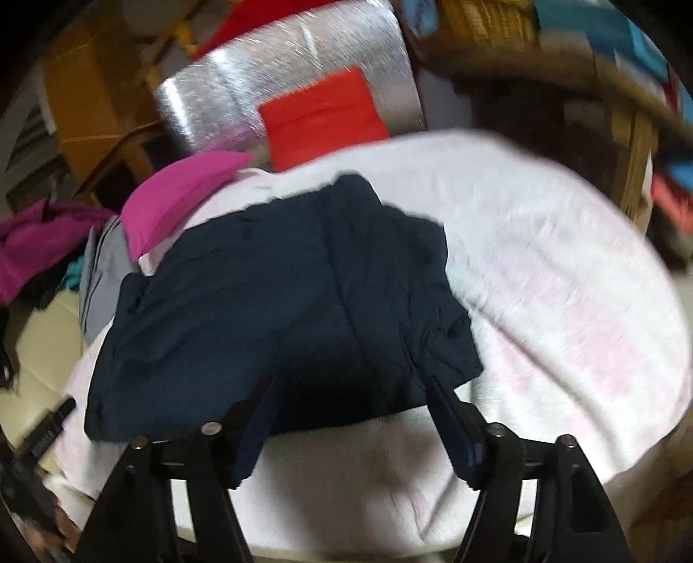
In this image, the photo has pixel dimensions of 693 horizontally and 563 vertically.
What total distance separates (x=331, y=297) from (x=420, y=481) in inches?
5.66

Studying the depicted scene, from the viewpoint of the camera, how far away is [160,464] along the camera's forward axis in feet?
0.18

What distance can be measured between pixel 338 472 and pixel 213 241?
288 mm

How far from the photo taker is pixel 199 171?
20.55 inches

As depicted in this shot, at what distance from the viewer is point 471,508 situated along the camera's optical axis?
117mm

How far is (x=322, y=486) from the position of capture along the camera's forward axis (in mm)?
153

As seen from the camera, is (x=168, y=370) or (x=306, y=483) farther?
(x=168, y=370)

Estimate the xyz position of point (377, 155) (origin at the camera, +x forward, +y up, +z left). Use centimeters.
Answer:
(55.6, 34.7, -6.3)

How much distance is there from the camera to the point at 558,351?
6.22 inches

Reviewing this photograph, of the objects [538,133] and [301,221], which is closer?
[301,221]

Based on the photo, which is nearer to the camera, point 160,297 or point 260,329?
point 260,329

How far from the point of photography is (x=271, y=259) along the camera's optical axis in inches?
9.61

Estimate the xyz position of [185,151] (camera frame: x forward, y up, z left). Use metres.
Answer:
(0.827, 0.642, 0.699)

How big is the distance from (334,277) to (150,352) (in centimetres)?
19.4

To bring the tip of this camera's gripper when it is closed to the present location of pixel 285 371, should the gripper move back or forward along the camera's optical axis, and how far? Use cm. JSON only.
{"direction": "forward", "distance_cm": 4.0}

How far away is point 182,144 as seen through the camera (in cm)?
80.0

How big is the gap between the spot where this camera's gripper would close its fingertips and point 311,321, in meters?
0.07

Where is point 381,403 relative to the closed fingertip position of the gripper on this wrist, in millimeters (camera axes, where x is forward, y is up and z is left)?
(35, -30, -20)

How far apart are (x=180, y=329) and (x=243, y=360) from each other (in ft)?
0.29

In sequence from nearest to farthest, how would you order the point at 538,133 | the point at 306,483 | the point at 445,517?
the point at 445,517 → the point at 306,483 → the point at 538,133

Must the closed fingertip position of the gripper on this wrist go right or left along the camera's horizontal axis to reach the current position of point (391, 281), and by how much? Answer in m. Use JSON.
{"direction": "right", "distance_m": 0.029}

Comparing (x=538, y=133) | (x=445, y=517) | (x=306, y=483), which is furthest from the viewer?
(x=538, y=133)

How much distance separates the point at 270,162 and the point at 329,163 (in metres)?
0.37

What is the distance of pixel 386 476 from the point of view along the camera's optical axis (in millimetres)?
148

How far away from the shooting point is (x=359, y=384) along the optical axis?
164 millimetres

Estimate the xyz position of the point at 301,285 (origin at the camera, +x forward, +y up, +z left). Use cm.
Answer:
(20.7, 1.4, 3.9)

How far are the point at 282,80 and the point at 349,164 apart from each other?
57.6 centimetres
